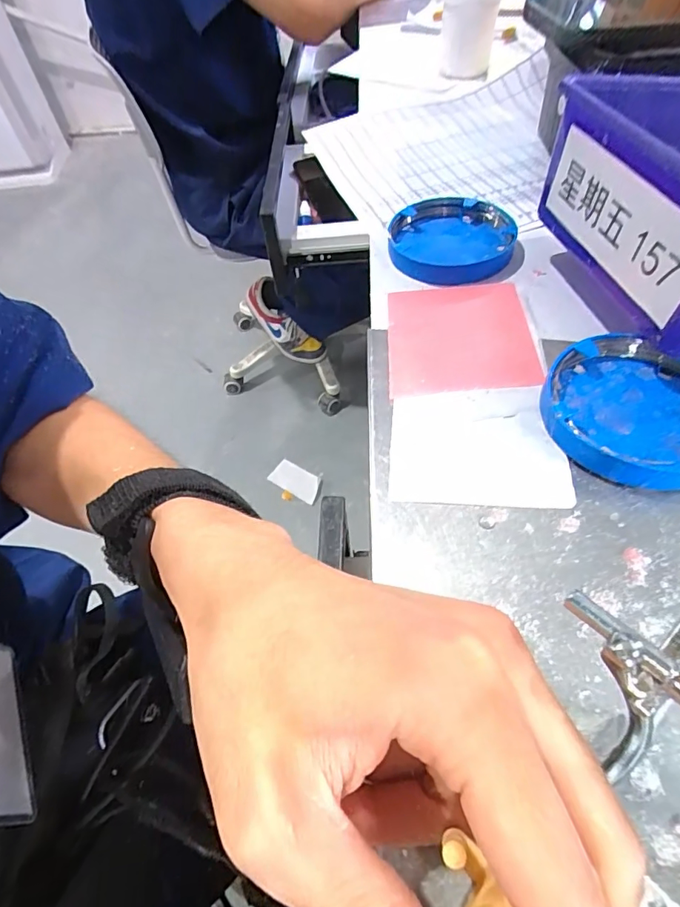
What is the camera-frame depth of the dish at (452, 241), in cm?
30.4
